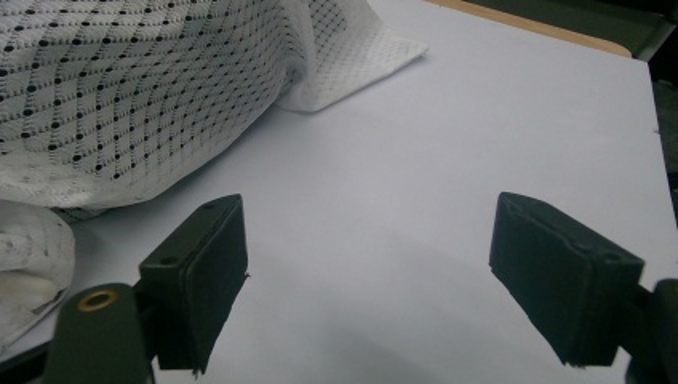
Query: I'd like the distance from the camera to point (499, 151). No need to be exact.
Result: 25 centimetres.
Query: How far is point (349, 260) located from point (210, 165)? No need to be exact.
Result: 10 centimetres.
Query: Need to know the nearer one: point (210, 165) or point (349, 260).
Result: Point (349, 260).
